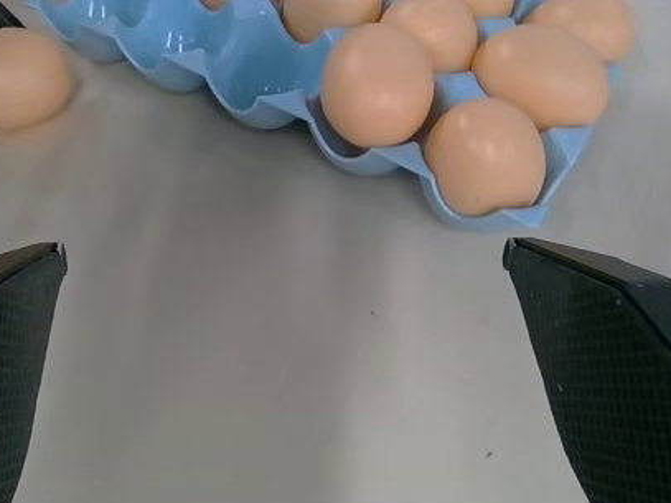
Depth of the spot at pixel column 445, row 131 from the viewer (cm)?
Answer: 23.2 cm
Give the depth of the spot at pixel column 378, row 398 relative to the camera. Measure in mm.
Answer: 204 mm
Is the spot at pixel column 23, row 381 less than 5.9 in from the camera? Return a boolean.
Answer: True
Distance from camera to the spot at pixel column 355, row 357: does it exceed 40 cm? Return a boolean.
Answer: False
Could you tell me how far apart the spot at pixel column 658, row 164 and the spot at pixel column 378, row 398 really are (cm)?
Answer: 16.9 cm
